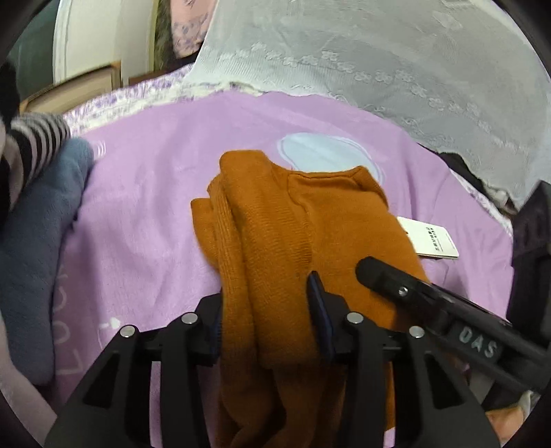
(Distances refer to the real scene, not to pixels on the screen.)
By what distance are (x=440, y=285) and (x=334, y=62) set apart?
60.1 centimetres

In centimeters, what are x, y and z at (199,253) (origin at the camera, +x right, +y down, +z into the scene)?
(-5.3, 2.0, 14.7)

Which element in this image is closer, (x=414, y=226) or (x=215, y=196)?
(x=215, y=196)

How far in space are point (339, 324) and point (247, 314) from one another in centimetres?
3.7

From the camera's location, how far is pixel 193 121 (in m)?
0.295

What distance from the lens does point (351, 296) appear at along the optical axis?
0.104 m

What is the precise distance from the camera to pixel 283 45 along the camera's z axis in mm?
460

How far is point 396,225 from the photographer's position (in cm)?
13.9

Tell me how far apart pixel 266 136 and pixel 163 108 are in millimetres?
235

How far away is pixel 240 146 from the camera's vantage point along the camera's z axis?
0.846 ft

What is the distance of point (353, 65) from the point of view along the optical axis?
0.430 meters

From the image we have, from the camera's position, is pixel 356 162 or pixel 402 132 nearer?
pixel 356 162

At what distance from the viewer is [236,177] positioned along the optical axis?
112 millimetres

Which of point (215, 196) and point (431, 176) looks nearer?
point (215, 196)

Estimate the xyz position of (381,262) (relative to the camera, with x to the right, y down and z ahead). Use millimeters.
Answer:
(63, 21, 110)

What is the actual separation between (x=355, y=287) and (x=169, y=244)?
0.135 meters

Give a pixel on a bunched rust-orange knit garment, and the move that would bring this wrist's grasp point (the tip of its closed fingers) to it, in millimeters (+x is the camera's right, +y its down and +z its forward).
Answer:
(293, 220), offset (11, -38, -20)

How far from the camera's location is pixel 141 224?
0.153m
